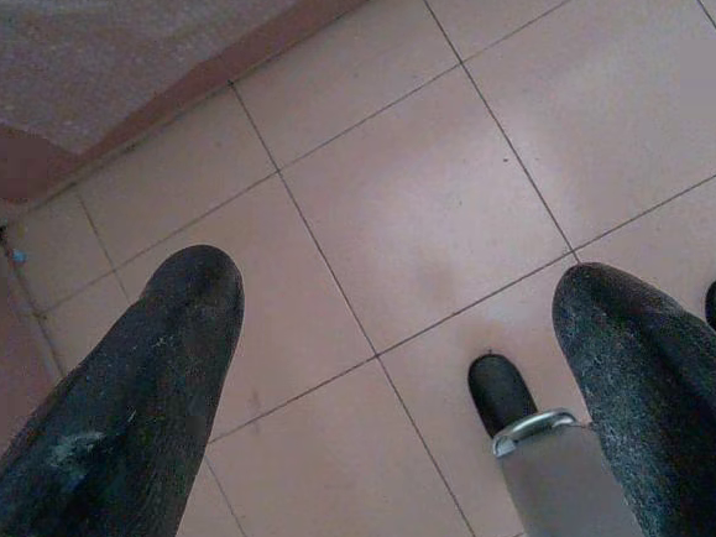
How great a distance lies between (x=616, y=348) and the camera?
0.08 m

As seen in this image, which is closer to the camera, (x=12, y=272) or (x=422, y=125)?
(x=422, y=125)

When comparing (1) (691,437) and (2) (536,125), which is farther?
(2) (536,125)

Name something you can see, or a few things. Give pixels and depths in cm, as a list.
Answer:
- tiled floor (402, 194): 67.0 cm

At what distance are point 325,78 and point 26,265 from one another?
0.54 metres

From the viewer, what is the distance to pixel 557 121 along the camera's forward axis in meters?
0.63

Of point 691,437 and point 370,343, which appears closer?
point 691,437

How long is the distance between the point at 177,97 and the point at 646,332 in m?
0.68

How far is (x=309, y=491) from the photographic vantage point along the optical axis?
2.284 ft

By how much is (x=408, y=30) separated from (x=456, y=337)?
1.359 feet

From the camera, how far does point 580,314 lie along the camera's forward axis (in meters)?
0.09

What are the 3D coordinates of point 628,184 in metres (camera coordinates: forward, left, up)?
(0.617, -0.339, 0.104)

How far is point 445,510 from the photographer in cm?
66.0

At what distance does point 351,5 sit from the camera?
65.8cm

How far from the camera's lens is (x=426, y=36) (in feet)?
2.16

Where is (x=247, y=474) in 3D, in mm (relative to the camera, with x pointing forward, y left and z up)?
(714, 156, -291)

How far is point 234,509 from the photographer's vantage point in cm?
72.3

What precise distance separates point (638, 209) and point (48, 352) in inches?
33.44
